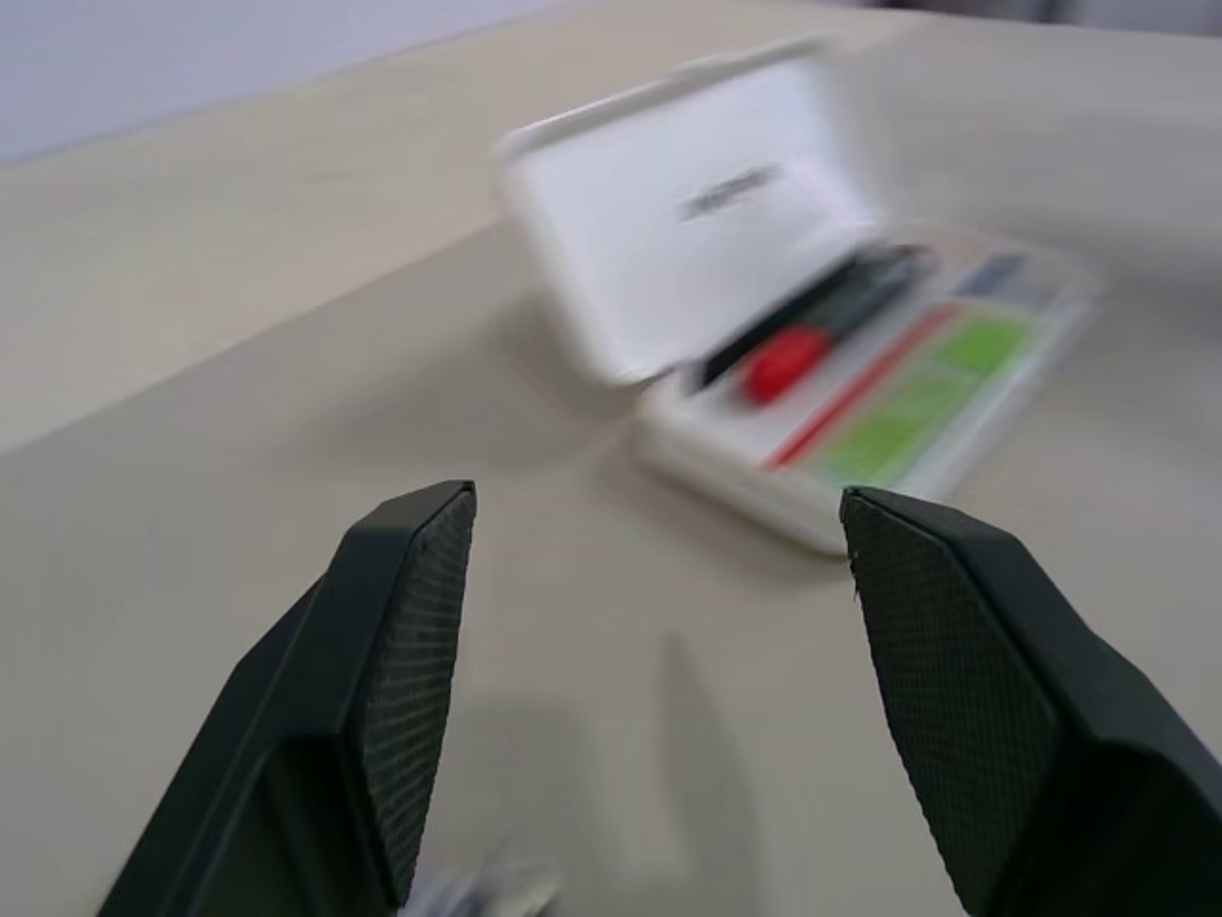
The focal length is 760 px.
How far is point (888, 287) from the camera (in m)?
0.295
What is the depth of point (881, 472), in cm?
21.7
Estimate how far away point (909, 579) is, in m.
0.083
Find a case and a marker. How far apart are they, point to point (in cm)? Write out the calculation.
Case: pixel (676, 205), depth ≈ 26.8 cm
Marker: pixel (791, 354), depth ≈ 25.6 cm
Offset across the image ≈ 6.7 cm
Depth offset = 26.8 - 25.6 = 1.2 cm
Total distance = √(offset across the image² + depth offset²) = √(6.7² + 1.2²) = 6.8 cm
